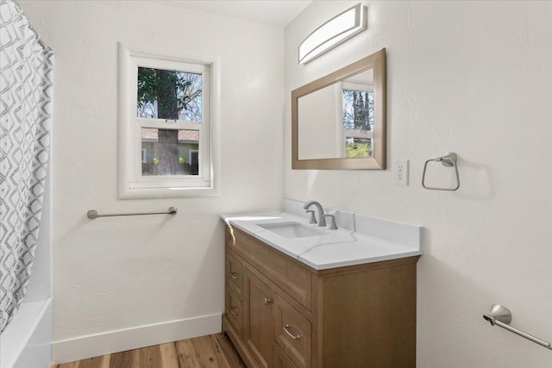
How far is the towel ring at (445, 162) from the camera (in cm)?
131.0
